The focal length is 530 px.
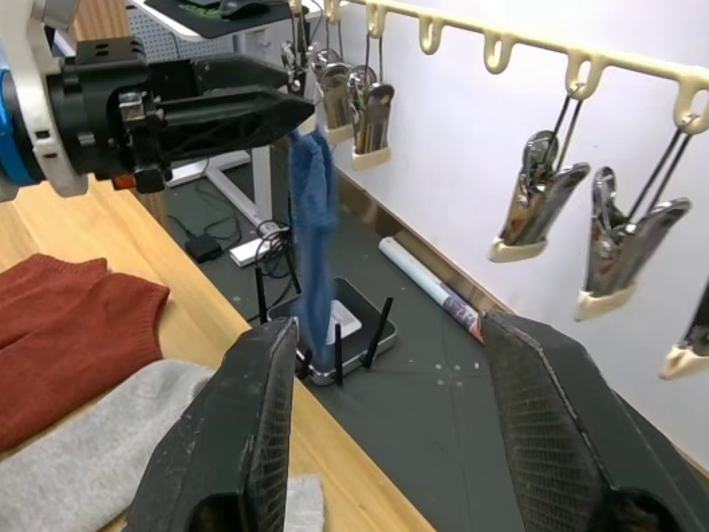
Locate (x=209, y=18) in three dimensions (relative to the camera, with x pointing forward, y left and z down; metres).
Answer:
(0.989, 0.276, -0.473)

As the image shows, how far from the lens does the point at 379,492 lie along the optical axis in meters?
0.34

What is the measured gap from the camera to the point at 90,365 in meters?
0.39

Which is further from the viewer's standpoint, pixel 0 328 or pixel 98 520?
pixel 0 328

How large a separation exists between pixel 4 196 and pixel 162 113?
8.7 cm

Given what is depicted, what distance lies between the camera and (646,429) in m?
0.07

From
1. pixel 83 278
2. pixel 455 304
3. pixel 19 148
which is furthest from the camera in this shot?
pixel 455 304

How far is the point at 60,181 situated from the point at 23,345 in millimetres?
231

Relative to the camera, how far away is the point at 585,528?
62 mm

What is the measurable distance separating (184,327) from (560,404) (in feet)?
1.34

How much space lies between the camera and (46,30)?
0.21 m

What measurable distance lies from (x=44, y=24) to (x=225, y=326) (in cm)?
27.7

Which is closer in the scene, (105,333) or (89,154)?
(89,154)

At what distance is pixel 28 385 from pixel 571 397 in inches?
15.86

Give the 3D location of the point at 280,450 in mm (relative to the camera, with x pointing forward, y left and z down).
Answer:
(80, 11, 29)

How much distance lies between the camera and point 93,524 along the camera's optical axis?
0.29 m

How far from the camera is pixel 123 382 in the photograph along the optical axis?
1.283ft

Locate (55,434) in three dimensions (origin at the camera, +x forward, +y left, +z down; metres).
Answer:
(0.342, 0.201, 0.114)

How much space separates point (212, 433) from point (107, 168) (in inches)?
7.97

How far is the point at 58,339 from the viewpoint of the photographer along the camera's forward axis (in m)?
0.40

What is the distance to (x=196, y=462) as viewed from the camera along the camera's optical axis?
0.207 feet

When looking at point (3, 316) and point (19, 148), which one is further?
point (3, 316)

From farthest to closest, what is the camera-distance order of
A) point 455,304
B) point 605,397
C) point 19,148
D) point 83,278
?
point 455,304, point 83,278, point 19,148, point 605,397
